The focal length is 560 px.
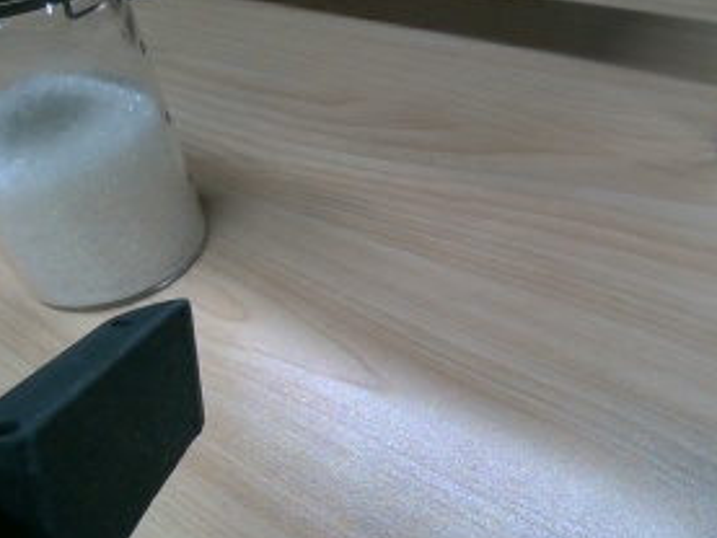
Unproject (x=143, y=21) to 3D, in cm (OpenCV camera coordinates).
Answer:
(-16.7, -19.4, 46.3)

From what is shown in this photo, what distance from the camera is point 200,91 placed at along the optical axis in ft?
1.185

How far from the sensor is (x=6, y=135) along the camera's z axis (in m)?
0.178

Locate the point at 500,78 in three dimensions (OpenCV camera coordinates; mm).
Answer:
(88, -117, 341)

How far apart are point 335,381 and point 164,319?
0.361 ft

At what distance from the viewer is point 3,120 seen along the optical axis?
17.5 cm

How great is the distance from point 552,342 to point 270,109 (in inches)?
8.69

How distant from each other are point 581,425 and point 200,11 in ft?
1.450

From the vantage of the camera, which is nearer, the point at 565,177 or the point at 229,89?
the point at 565,177

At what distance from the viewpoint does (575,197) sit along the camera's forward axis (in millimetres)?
249

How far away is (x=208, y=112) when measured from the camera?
33.9 cm

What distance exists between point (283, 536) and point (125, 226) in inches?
4.71

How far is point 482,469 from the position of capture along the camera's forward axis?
161 millimetres

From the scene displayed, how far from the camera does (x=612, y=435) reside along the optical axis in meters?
0.163

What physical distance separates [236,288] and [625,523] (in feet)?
0.519

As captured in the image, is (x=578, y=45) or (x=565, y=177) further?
(x=578, y=45)

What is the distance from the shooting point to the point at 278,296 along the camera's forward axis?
0.223 meters

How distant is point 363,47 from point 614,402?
30.5 centimetres

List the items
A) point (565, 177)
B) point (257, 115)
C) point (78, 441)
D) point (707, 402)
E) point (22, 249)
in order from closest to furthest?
point (78, 441) < point (707, 402) < point (22, 249) < point (565, 177) < point (257, 115)

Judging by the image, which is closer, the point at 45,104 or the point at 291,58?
the point at 45,104

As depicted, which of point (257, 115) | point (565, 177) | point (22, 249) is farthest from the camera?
point (257, 115)

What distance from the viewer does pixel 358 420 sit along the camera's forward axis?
0.584 ft

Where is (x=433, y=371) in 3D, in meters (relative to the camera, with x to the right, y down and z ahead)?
(0.026, 0.035, 0.189)
